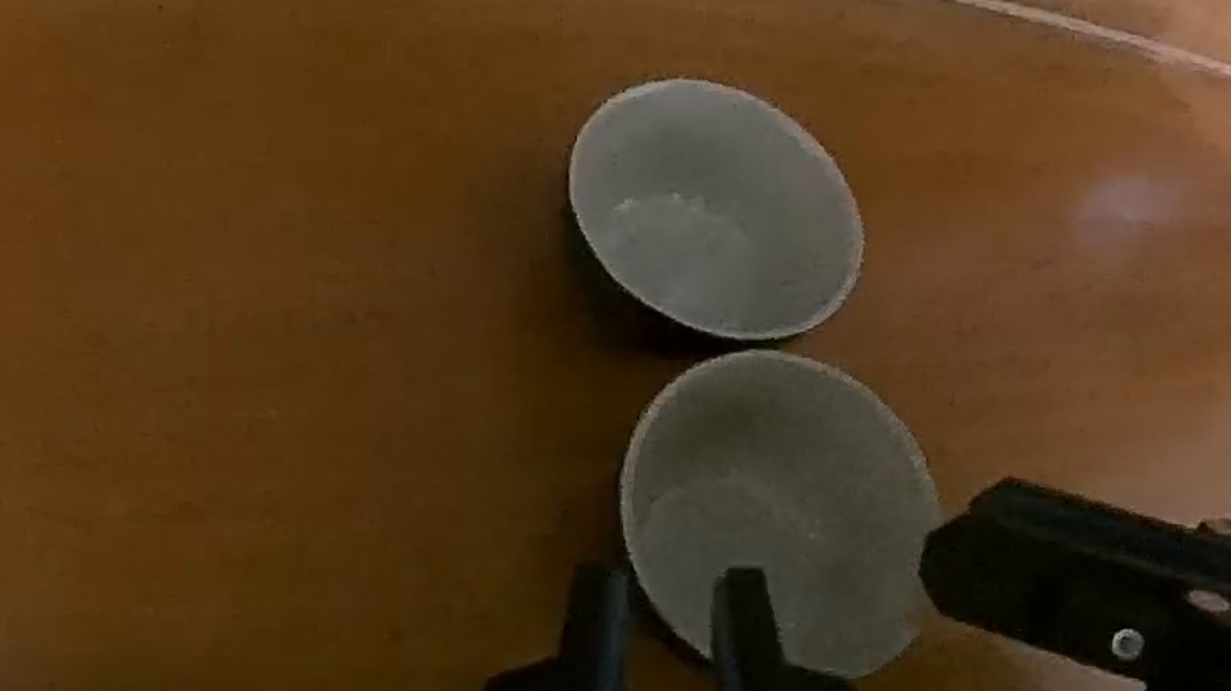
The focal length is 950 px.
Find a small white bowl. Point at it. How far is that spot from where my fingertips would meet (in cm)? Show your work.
Where the fingertips would meet: pixel (661, 596), depth: about 13.1 cm
Small white bowl: pixel (713, 212), depth: about 18.9 cm
Forward = object depth - fingertip depth = 18.9 - 13.1 = 5.8 cm
Right of the fingertips: about 1.0 cm
Down from the fingertips: about -6.2 cm
Distance = sqrt(forward^2 + right^2 + down^2) = sqrt(5.8^2 + 1.0^2 + (-6.2)^2) = 8.5 cm
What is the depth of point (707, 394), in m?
0.16
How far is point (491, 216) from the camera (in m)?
0.20
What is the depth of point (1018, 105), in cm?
28.1
